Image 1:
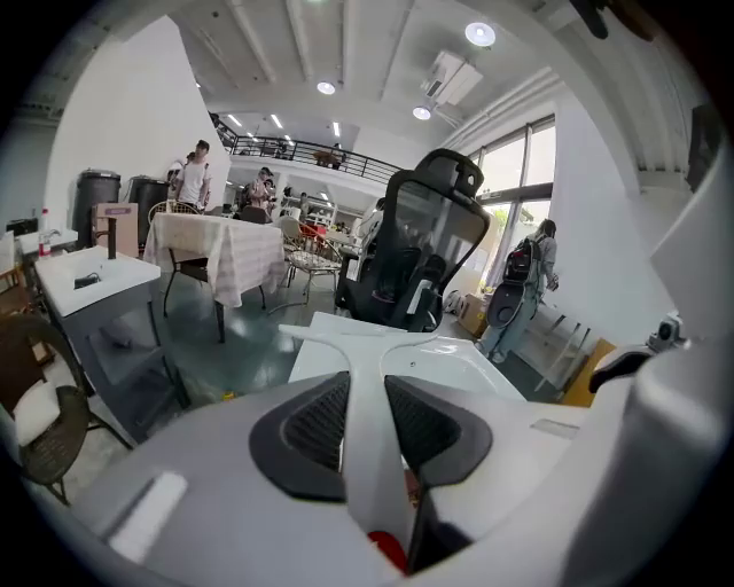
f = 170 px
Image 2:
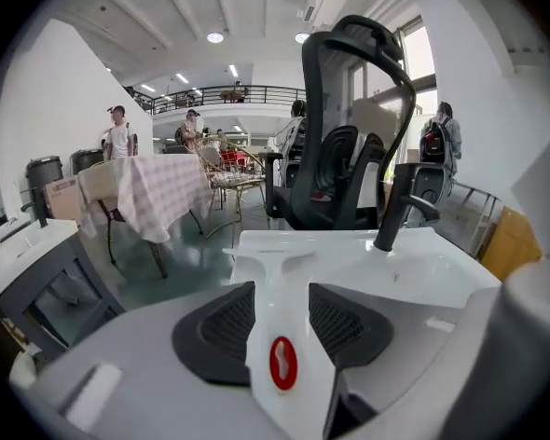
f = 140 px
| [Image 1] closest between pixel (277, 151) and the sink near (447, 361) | the sink near (447, 361) |
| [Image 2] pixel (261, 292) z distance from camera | 0.6 feet |
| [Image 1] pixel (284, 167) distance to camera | 16.2 feet |
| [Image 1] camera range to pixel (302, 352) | 1.2 feet |
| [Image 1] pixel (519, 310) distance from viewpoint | 4.1 feet |
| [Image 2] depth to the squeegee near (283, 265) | 0.7 feet |
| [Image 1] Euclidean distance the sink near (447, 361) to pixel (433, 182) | 2.0 feet |
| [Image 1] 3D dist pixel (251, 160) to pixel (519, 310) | 26.4 feet |
